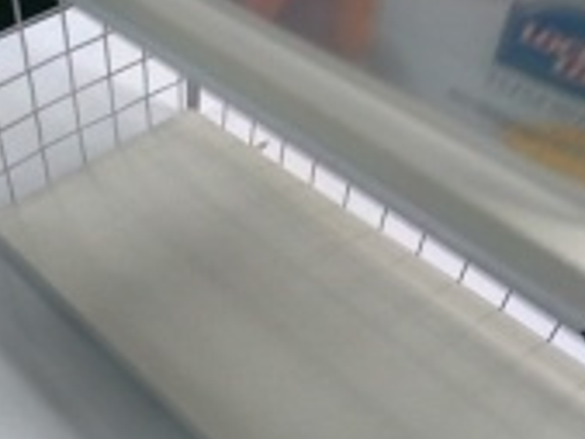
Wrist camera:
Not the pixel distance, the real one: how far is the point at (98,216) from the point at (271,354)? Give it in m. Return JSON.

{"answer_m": 0.130}

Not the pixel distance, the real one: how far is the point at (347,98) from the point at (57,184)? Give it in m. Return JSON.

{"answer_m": 0.281}

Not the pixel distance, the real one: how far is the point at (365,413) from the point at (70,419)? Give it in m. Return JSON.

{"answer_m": 0.133}

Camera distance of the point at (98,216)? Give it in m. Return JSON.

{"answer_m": 0.408}

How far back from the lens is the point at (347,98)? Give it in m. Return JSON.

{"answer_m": 0.184}

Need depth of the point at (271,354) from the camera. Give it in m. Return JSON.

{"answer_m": 0.351}

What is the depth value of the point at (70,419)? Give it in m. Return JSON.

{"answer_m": 0.332}

